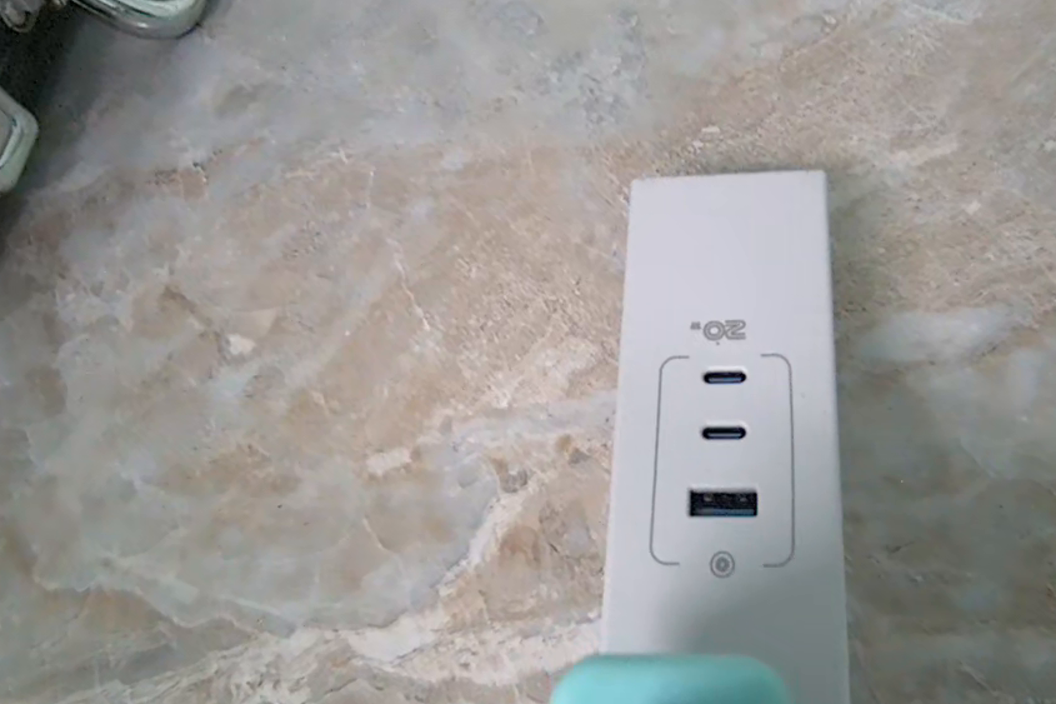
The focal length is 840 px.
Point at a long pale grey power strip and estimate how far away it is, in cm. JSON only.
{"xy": [712, 584], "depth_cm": 14.9}
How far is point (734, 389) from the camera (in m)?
0.16
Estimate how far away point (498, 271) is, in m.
0.22
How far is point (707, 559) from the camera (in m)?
0.15
